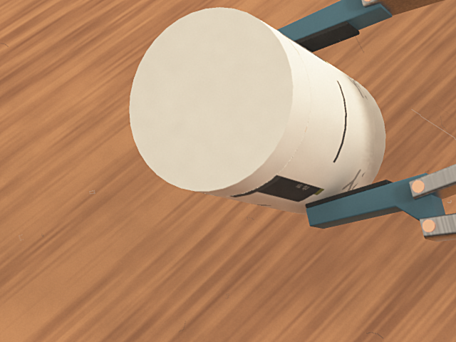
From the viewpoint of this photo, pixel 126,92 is 604 millimeters away.
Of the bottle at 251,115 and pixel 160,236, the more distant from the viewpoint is pixel 160,236.
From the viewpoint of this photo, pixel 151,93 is 317 millimeters away.
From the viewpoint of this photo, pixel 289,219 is 544 millimeters away.
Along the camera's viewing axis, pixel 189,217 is 543 millimeters out.
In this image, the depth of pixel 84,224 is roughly 539 millimeters.
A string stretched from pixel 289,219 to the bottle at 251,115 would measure 253 millimeters.
